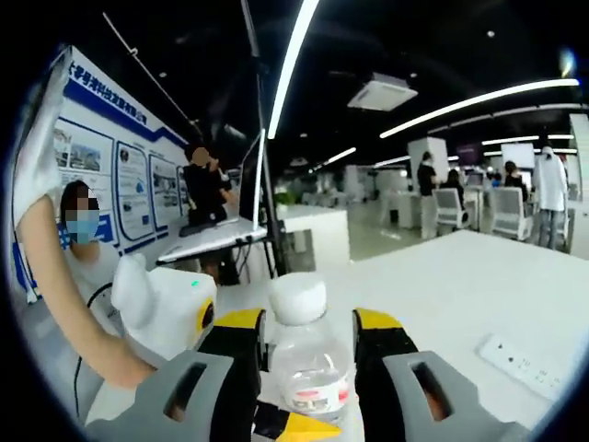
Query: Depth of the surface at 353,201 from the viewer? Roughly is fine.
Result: 493 cm.
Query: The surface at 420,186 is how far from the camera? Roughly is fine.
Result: 284 cm.
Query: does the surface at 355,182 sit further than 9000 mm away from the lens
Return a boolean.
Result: False
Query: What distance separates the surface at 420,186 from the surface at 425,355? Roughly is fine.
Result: 343 cm.
